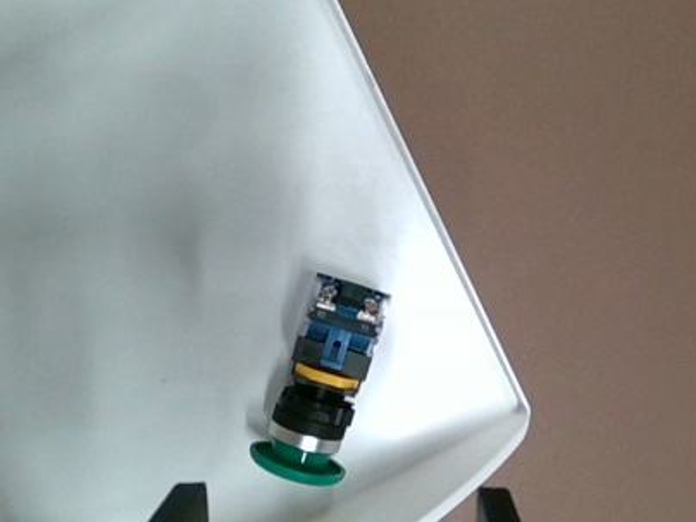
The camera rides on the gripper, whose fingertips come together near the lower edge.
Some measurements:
| the button at pixel [326, 378] alignment move from the gripper's centerline | left by 14 millimeters, up by 7 millimeters |
| the button at pixel [326, 378] depth along approach from fingertips | 106 millimeters |
